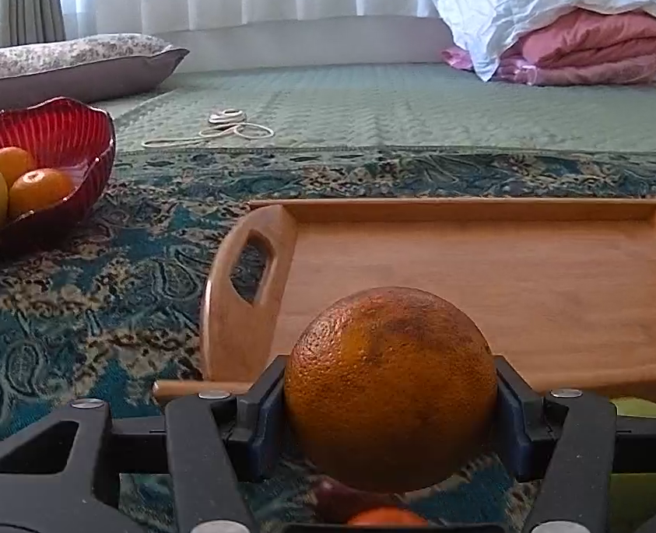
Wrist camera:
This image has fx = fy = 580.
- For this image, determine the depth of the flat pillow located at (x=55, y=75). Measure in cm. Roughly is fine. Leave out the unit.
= 122
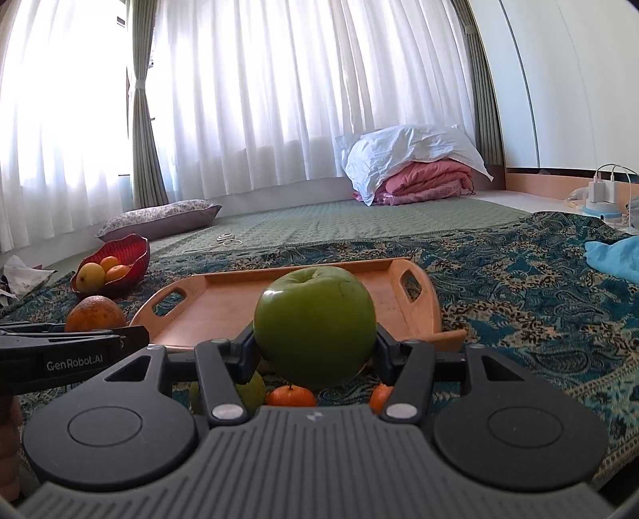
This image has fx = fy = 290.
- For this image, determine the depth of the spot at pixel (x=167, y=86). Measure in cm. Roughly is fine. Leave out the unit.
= 162
